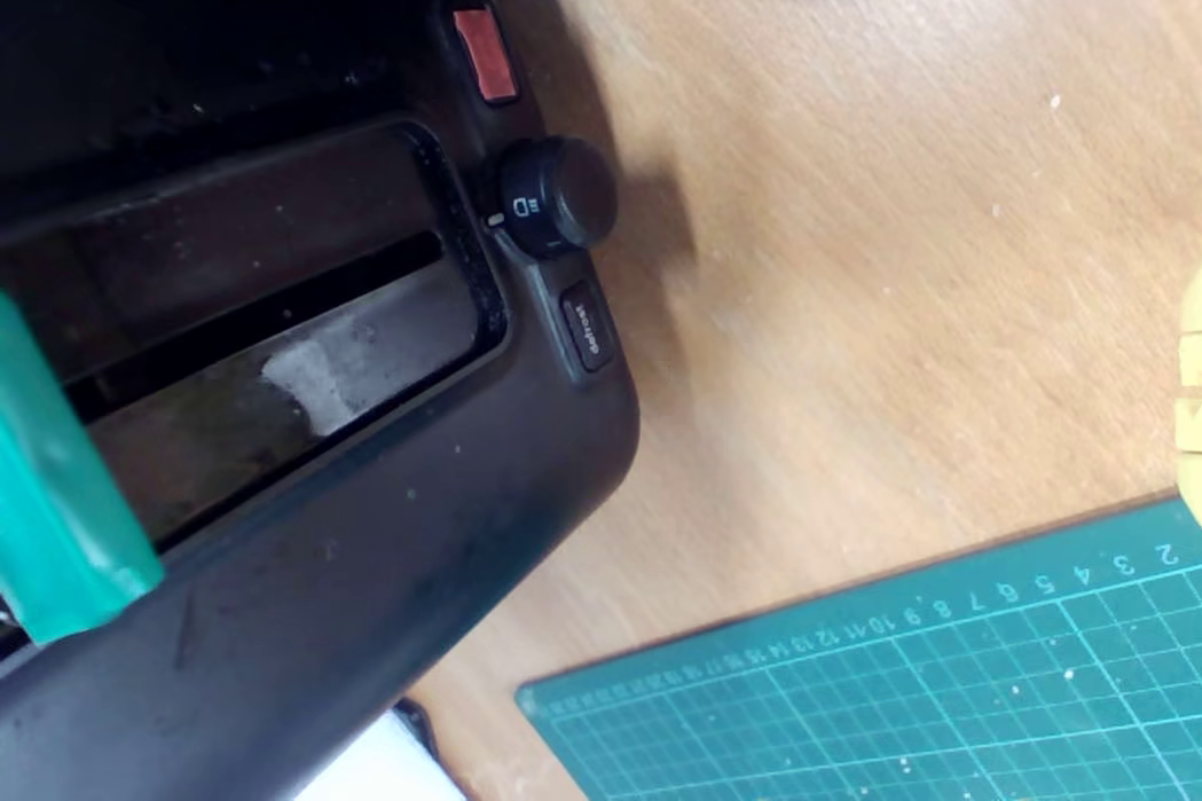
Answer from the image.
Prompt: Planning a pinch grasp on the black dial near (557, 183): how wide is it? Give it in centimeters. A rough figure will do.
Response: roughly 4 cm

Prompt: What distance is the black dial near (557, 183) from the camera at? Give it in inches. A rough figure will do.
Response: It's roughly 10 in from the lens.

